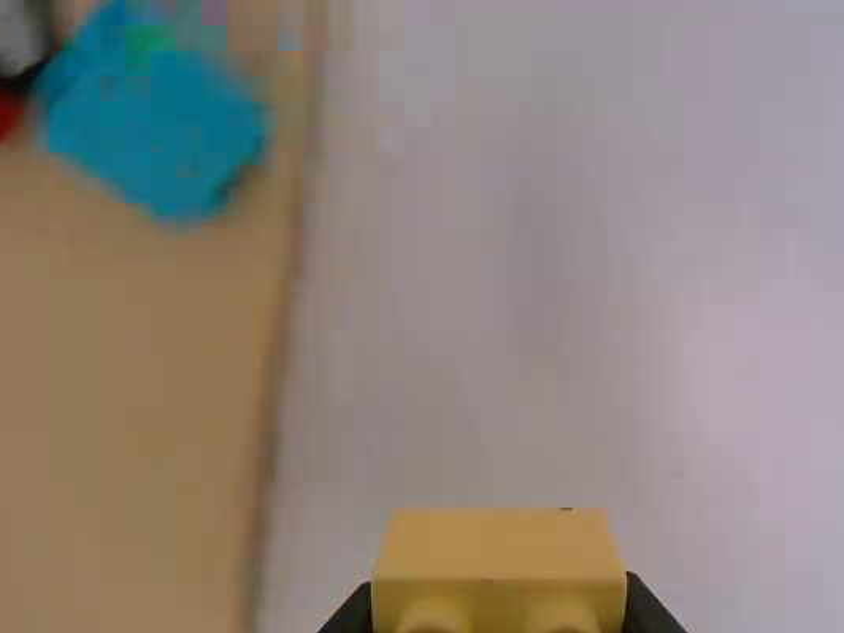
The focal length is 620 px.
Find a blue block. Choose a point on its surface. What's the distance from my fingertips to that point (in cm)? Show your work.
Where the fingertips would meet: pixel (497, 611), depth ≈ 9.5 cm
Blue block: pixel (154, 127), depth ≈ 11.9 cm
Forward = object depth − fingertip depth = 11.9 − 9.5 = 2.4 cm
Right of the fingertips ≈ -6.7 cm
Down from the fingertips ≈ -8.5 cm
Distance = √(forward² + right² + down²) = √(2.4² + (-6.7)² + (-8.5)²) = 11.1 cm
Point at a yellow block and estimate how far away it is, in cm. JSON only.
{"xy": [497, 549], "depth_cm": 8.5}
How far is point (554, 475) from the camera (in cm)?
15.2
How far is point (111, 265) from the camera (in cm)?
15.0
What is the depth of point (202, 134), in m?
0.12
